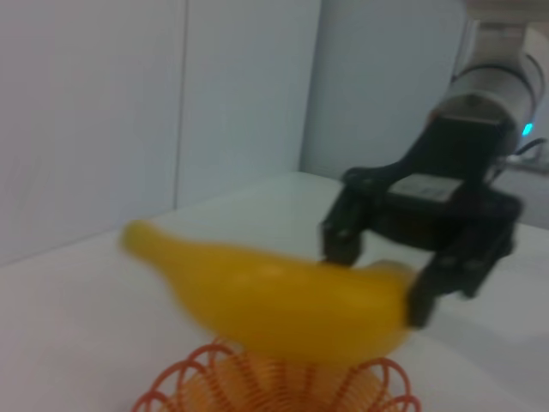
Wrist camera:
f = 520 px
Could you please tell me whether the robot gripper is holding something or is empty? The gripper is holding something.
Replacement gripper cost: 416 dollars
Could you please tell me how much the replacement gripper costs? 416 dollars
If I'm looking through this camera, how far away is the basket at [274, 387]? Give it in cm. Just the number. 35.1
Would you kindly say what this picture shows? A robot gripper is holding a yellow banana-shaped object above a woven orange basket on a white surface.
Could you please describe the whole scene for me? A robot arm with a dark gripper holds a yellow, banana-like object over a white surface. Below it is the top of an orange woven basket with a looped rim, and plain pale grey panels stand behind. The image is somewhat blurry.
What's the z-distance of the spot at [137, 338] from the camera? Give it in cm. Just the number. 40.5
